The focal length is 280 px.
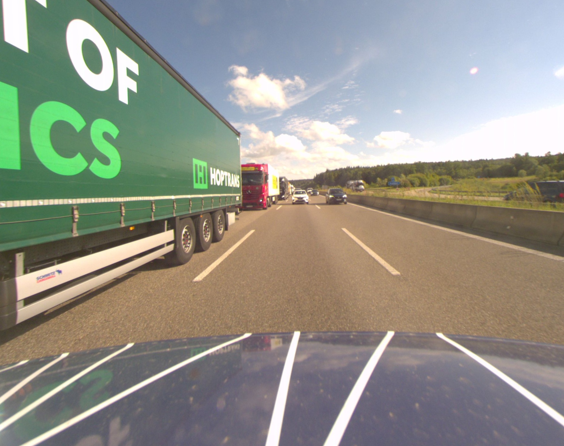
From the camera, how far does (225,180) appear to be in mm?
9132

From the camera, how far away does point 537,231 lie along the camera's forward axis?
7373mm

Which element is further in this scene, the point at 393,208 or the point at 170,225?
the point at 393,208

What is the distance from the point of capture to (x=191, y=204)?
253 inches

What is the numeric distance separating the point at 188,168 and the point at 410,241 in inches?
263

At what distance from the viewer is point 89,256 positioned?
4159 millimetres

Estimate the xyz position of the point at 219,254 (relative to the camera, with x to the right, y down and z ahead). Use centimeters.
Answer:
(-167, 82, 774)

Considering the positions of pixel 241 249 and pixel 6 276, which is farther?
pixel 241 249

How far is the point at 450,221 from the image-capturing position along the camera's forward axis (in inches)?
457

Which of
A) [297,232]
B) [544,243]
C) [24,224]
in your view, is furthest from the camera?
[297,232]

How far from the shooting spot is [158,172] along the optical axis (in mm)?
4821

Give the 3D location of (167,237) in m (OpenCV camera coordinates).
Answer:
(-2.20, 0.26, 5.57)

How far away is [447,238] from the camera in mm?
8683

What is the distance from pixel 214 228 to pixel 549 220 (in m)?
9.19

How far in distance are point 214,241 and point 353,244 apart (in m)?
4.14

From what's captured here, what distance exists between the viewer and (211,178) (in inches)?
303

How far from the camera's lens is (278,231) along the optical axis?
37.2ft

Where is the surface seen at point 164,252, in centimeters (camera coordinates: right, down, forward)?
(-224, 54, 556)

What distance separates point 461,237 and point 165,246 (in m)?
8.70

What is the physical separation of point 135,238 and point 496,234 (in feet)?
33.6

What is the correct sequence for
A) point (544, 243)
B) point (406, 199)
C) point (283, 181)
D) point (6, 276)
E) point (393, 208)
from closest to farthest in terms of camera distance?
point (6, 276) → point (544, 243) → point (406, 199) → point (393, 208) → point (283, 181)

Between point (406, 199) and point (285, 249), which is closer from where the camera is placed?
point (285, 249)

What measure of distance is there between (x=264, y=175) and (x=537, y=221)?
57.5ft
